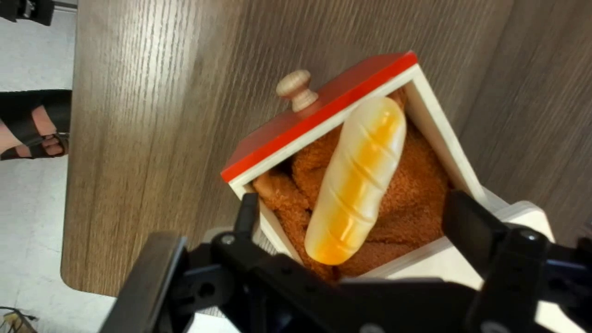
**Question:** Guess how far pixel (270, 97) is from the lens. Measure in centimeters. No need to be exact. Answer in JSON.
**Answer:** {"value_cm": 25}

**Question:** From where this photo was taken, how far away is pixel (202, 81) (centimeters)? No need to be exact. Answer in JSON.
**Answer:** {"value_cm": 25}

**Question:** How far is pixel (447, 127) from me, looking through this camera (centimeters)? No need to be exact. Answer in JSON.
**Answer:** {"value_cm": 17}

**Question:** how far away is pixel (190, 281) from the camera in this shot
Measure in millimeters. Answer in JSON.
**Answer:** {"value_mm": 110}

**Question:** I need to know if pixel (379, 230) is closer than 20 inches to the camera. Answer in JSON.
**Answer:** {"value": true}

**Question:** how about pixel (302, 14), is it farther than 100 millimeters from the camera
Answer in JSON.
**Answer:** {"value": true}

